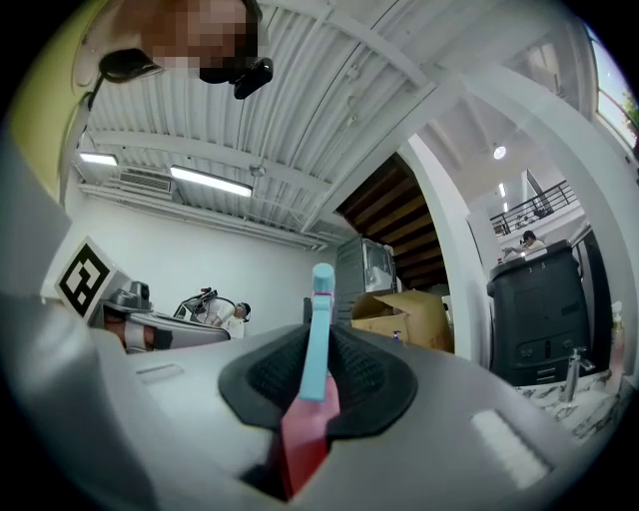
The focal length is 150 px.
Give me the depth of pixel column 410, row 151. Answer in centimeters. Looks like 111.8 cm.
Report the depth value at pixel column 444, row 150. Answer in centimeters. Somewhere near 273.0 cm.
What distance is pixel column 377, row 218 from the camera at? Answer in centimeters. Its depth is about 223.2 cm.
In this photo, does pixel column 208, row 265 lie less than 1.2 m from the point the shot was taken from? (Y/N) N
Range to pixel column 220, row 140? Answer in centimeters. It's about 138.4 cm away.
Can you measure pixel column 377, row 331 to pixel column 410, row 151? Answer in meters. The distance is about 1.533 m.
